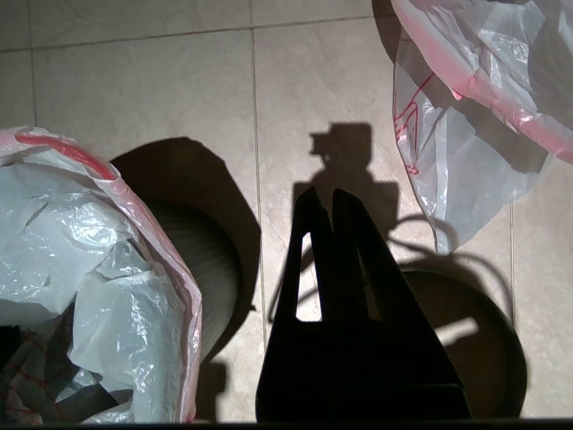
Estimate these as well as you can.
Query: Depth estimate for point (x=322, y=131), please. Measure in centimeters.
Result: The depth is 47.7 cm.
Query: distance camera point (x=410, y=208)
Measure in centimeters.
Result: Around 46.2 cm.
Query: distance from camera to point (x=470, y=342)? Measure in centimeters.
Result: 45.6 cm or so.
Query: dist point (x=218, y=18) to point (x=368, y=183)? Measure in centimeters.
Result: 28.8 cm or so.
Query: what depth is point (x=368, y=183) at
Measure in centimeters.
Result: 47.0 cm from the camera.
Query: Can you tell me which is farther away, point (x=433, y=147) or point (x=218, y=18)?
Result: Point (x=218, y=18) is farther.
